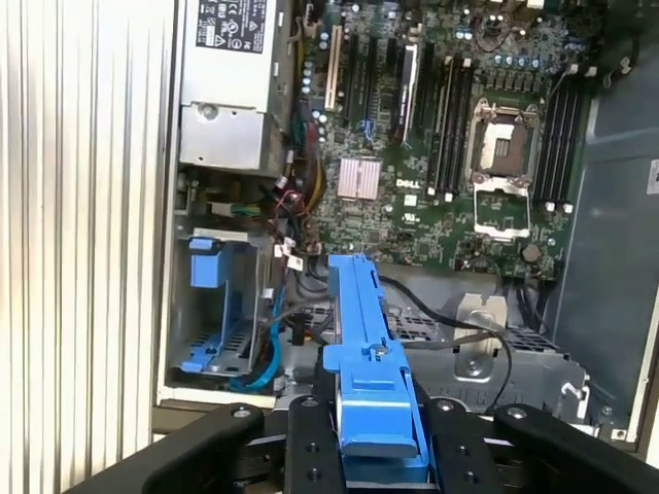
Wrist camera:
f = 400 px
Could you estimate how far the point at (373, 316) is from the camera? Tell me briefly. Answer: The range from the camera to the point at (373, 316) is 15.1 cm.
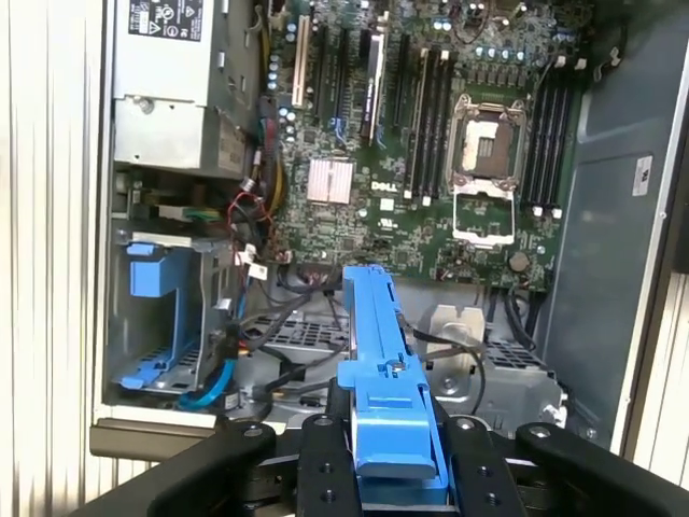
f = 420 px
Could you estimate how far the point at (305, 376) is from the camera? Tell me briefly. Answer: The range from the camera to the point at (305, 376) is 38.2 cm.
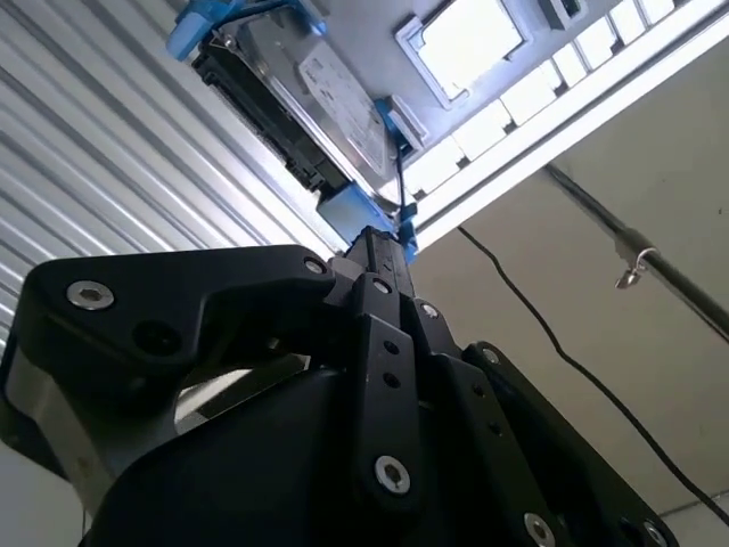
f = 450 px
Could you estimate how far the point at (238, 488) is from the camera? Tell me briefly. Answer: The range from the camera to the point at (238, 488) is 5.8 cm.
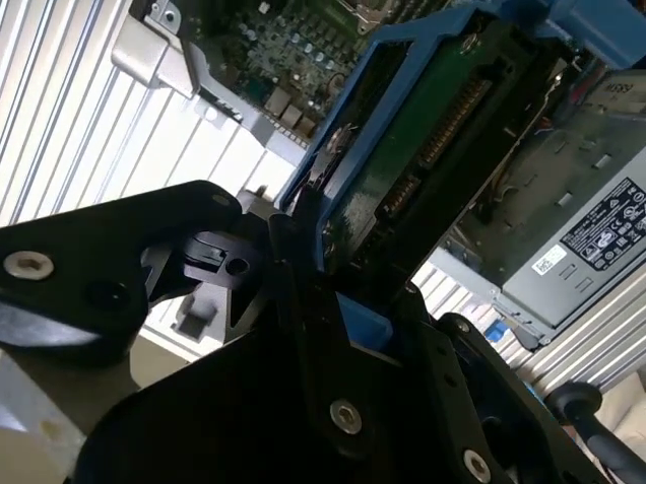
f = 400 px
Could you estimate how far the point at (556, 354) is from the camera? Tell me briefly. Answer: The range from the camera to the point at (556, 354) is 55.8 cm.
